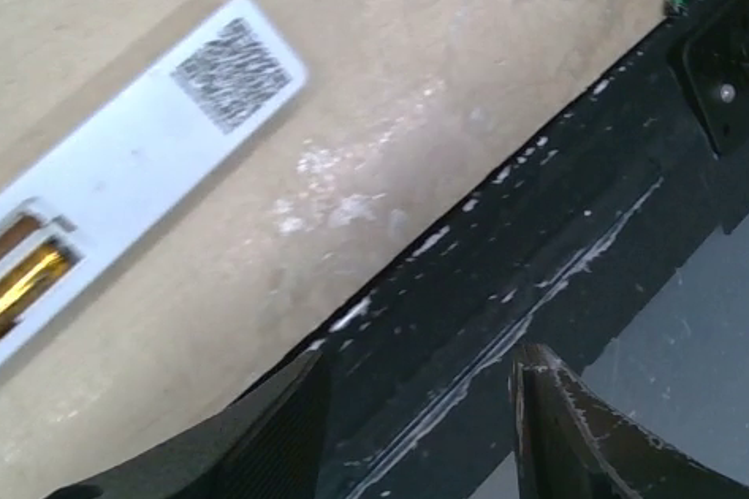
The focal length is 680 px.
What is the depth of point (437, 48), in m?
0.277
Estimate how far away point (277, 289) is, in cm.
25.8
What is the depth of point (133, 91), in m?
0.202
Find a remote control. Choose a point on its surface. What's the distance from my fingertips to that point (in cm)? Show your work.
Where the fingertips would meet: pixel (428, 355), depth ≈ 14.8 cm
Remote control: pixel (83, 181), depth ≈ 19.9 cm
Ahead = object depth - fingertip depth = 19.9 - 14.8 = 5.1 cm
Right of the fingertips ≈ -10.5 cm
Down from the fingertips ≈ -4.3 cm
Total distance = √(ahead² + right² + down²) = √(5.1² + (-10.5)² + (-4.3)²) = 12.4 cm
